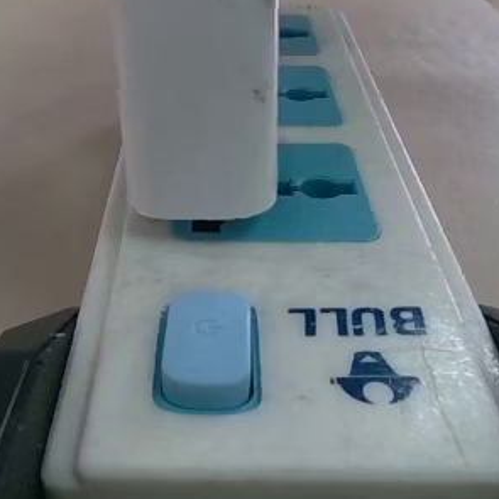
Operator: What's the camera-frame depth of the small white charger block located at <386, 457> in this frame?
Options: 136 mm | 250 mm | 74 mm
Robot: 74 mm
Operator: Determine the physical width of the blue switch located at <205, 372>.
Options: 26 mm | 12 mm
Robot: 12 mm
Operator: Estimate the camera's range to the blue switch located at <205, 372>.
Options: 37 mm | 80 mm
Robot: 80 mm
